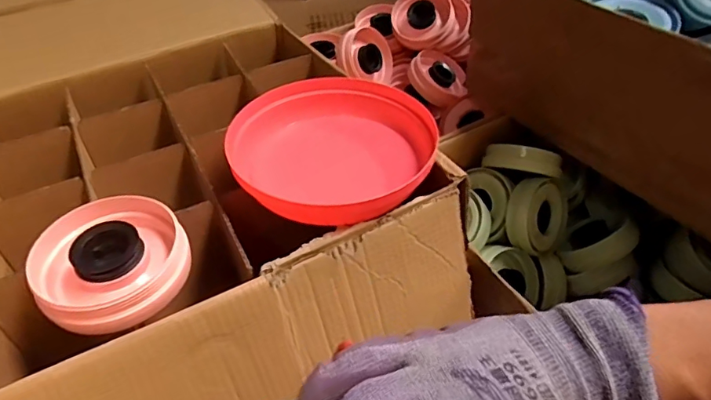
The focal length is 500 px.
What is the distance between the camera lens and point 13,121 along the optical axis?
2.314ft

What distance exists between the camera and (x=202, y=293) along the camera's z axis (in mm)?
623

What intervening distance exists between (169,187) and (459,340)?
0.505 metres

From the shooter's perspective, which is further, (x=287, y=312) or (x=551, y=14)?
(x=551, y=14)

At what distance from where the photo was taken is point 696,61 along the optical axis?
1.838 feet

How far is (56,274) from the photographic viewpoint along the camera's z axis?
441mm

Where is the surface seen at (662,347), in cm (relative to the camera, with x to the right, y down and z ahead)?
(14.3, 6.9, 23.1)

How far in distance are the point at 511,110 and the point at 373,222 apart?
1.724ft

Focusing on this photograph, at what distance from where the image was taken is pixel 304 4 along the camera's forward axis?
213.4cm

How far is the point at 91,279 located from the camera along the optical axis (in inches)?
17.45

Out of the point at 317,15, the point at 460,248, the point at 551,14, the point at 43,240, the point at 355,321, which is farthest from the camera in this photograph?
the point at 317,15

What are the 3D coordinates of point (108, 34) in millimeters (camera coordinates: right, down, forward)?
(-459, -308, 919)

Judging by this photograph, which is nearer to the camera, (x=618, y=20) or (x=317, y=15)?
(x=618, y=20)

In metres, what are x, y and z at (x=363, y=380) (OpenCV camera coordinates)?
(0.004, 0.081, 0.223)

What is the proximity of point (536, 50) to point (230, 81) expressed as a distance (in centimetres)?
47.8

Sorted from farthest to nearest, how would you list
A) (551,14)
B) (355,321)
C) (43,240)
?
(551,14), (355,321), (43,240)

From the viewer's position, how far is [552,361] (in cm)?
22.3

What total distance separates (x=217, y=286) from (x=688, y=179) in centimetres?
63.9

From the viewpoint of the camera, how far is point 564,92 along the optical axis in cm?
76.5

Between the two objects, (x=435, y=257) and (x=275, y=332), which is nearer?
(x=275, y=332)

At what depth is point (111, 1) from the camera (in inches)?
36.48

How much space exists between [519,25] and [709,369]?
0.671 meters

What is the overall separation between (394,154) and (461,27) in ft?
2.067
